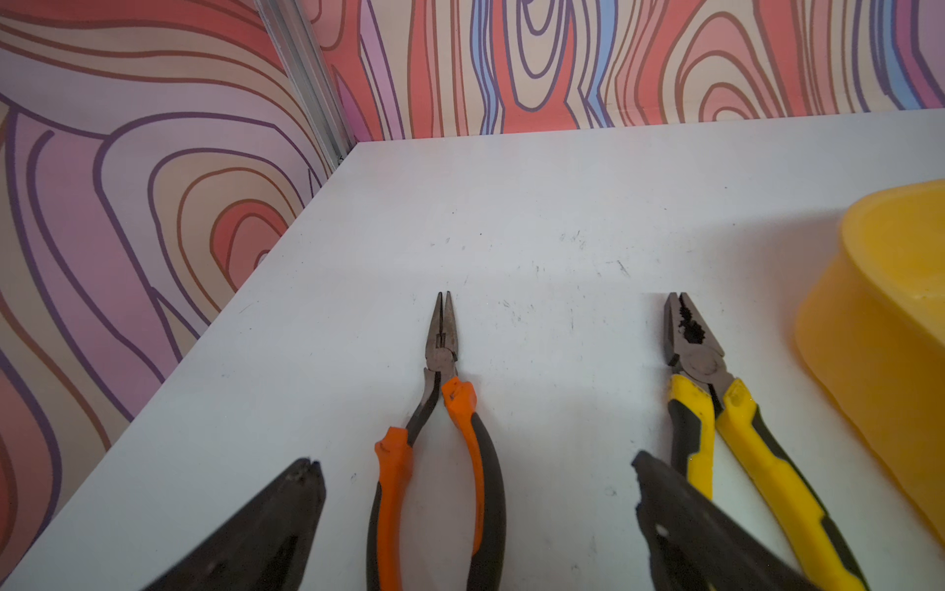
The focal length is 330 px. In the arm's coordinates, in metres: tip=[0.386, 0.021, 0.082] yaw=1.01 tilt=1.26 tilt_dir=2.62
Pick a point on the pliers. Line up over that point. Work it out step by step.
Pliers: pixel (395, 448)
Spot straight below the gripper: (491, 522)
Error right in the picture ≈ -0.045 m
Error up in the picture ≈ 0.031 m
Picture right, in the arm's axes = (cos(yaw), sin(yaw)) = (cos(1.01), sin(1.01)) = (0.532, 0.847)
Picture up, in the arm's axes = (-sin(yaw), cos(yaw)) = (-0.847, 0.532)
Move = error right × picture right + error up × picture up = -0.045 × (0.532, 0.847) + 0.031 × (-0.847, 0.532) = (-0.050, -0.022) m
Target = tip + move = (0.386, 0.021) + (-0.050, -0.022) = (0.336, -0.001) m
Distance to move = √((-0.050)² + (-0.022)²) = 0.055 m
Already lined up (within 0.02 m)? 0.055 ≥ 0.02, so no
